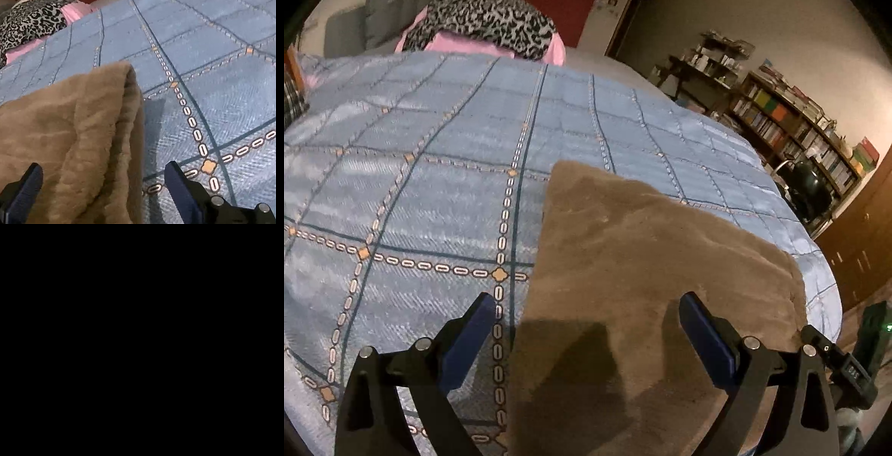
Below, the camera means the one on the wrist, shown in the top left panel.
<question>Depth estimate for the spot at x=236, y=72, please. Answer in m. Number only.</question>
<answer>0.199</answer>
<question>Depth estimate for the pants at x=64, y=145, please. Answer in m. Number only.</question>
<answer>0.129</answer>
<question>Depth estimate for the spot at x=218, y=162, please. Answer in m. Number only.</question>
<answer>0.136</answer>
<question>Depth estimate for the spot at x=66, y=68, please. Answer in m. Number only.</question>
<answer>0.434</answer>
